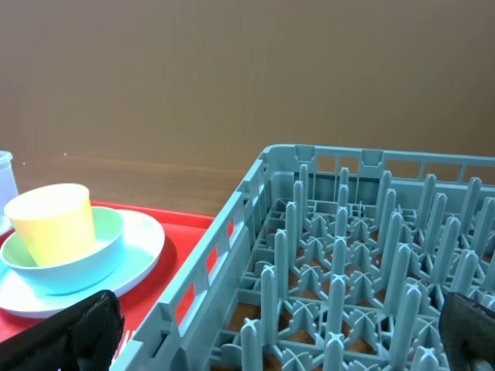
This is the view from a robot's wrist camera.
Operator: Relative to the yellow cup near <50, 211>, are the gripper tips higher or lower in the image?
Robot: Lower.
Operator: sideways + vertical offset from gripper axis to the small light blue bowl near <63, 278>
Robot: Left 8.2 inches, then down 5.7 inches.
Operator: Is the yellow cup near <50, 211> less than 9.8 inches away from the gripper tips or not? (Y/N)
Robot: N.
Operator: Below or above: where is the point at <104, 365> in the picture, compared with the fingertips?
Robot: Below.
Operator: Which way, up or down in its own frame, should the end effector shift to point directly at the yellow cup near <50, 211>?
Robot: Down.
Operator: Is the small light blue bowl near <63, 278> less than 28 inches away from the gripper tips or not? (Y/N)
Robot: Y.
